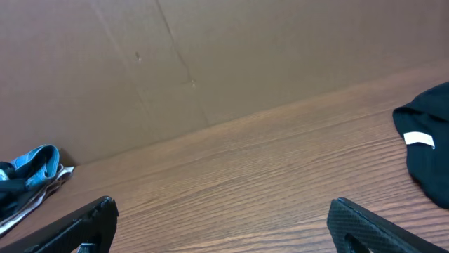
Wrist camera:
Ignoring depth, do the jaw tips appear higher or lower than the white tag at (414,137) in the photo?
lower
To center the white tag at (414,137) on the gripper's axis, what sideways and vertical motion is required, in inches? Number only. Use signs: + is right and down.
[+11.5, +3.5]
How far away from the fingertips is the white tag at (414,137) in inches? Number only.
15.2
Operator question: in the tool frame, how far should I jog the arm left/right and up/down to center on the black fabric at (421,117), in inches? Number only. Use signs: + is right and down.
[+12.9, +2.8]
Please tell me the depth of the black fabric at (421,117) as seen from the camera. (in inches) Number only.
14.7
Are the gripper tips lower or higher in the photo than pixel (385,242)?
higher
